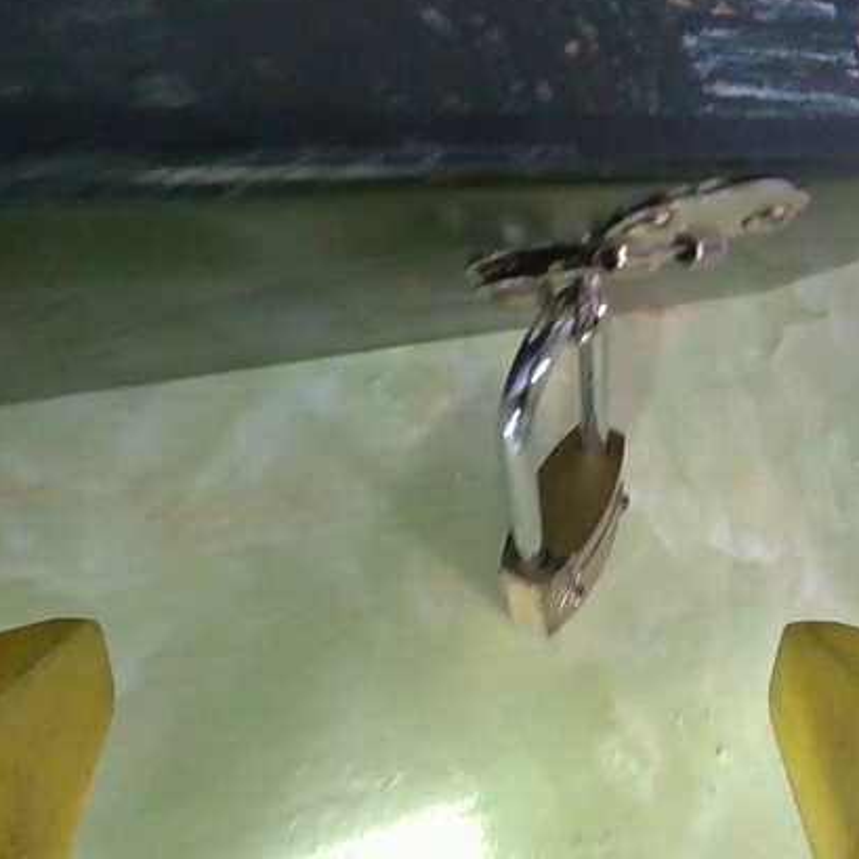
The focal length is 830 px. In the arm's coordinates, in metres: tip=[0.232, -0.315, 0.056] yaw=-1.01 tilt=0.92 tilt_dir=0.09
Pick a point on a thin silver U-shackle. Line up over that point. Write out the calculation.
Thin silver U-shackle: pixel (519, 446)
Where the gripper would land: (307, 605)
Gap right in the picture ≈ 0.004 m
Gap up in the picture ≈ 0.018 m
Picture right, in the arm's axes = (cos(yaw), sin(yaw)) = (cos(-1.01), sin(-1.01)) = (0.532, -0.847)
Picture up, in the arm's axes = (-sin(yaw), cos(yaw)) = (0.847, 0.532)
Move = gap right × picture right + gap up × picture up = 0.004 × (0.532, -0.847) + 0.018 × (0.847, 0.532) = (0.017, 0.006) m
Target = tip + move = (0.232, -0.315) + (0.017, 0.006) = (0.249, -0.309) m
Distance to move = √(0.017² + 0.006²) = 0.018 m
Lined up already (within 0.02 m)? 0.018 < 0.02, so yes
